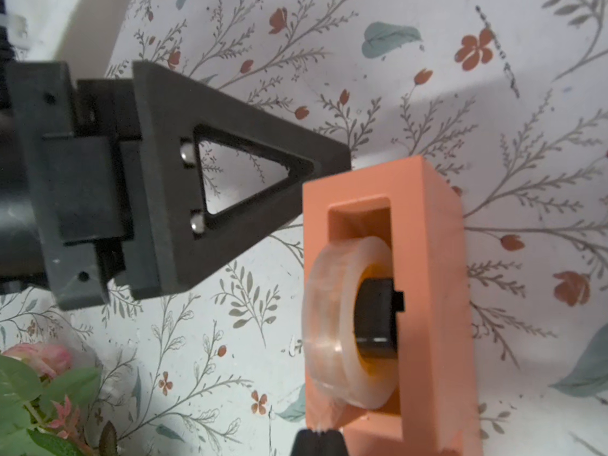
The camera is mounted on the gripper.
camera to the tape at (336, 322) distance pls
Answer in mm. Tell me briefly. Depth: 99 mm.
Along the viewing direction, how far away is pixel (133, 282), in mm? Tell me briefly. Somewhere near 108 mm.
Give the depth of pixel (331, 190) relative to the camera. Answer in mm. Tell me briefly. Approximately 123 mm.
